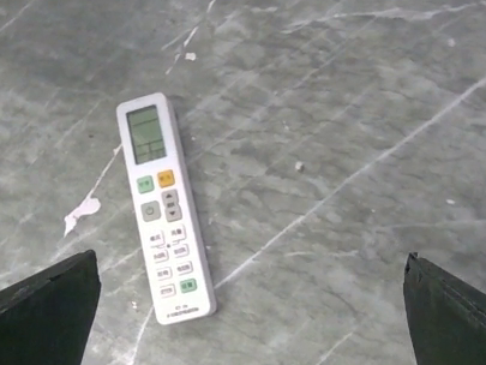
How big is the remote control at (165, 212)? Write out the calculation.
True size ≈ 14.8 cm
Edges: (142, 97), (188, 319)
Size in the image = √((188 - 142)² + (319 - 97)²) = 227 px
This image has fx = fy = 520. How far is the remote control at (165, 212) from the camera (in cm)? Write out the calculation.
Depth = focal length × true size / size in the image = 520 × 14.8 / 227 = 33.9 cm
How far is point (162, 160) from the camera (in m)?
0.34
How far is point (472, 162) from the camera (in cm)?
33.0
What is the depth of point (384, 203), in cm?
33.3
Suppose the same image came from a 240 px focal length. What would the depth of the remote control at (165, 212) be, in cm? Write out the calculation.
Depth = focal length × true size / size in the image = 240 × 14.8 / 227 = 15.6 cm
